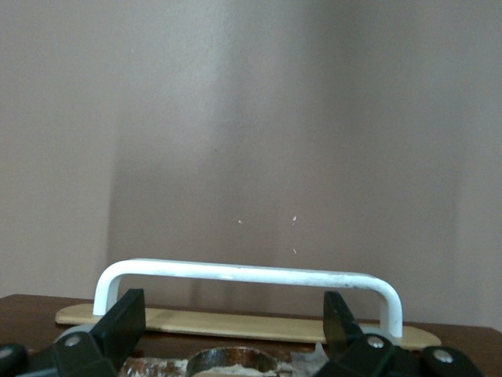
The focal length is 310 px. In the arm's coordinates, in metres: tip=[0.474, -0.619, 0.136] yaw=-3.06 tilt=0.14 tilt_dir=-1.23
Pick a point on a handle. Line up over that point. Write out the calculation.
Handle: pixel (242, 273)
Spot straight below the gripper: (249, 259)
Offset right in the picture ≈ 0.004 m
Offset up in the picture ≈ 0.018 m (as if seen from straight overhead; perspective puts the point's pixel below the landing spot)
Picture right, in the arm's axes = (cos(yaw), sin(yaw)) = (cos(-3.06), sin(-3.06)) = (-0.997, -0.082)
Picture up, in the arm's axes = (-sin(yaw), cos(yaw)) = (0.082, -0.997)
Move = offset right × picture right + offset up × picture up = 0.004 × (-0.997, -0.082) + 0.018 × (0.082, -0.997) = (-0.003, -0.018) m
New position = tip + move = (0.474, -0.619) + (-0.003, -0.018) = (0.471, -0.637) m
Length of the move = √((-0.003)² + (-0.018)²) = 0.018 m
Lined up before moving (within 0.02 m)? 0.018 < 0.02, so yes
